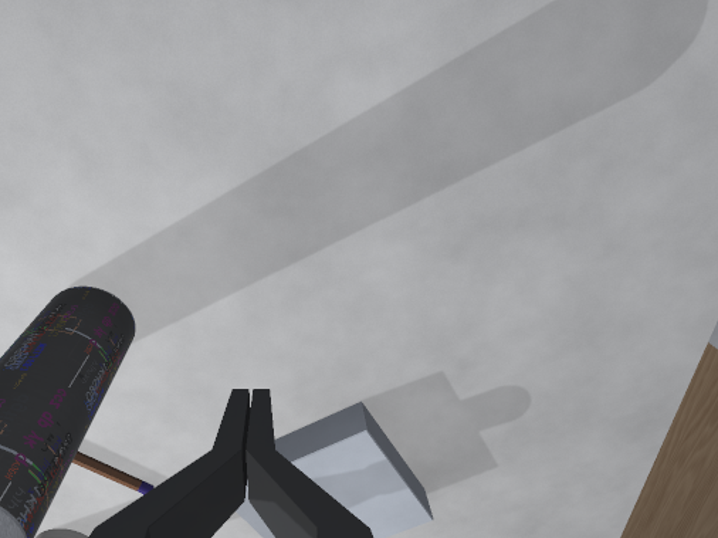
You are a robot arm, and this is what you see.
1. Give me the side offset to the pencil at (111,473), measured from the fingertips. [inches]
left 4.9 inches
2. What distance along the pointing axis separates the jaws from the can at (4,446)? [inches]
1.4 inches
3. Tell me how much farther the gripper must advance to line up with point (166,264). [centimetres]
14.7 centimetres
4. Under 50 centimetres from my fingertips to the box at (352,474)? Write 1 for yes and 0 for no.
1
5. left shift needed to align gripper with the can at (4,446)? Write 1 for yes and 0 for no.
1
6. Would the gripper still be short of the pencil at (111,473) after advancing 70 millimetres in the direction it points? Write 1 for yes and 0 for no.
1
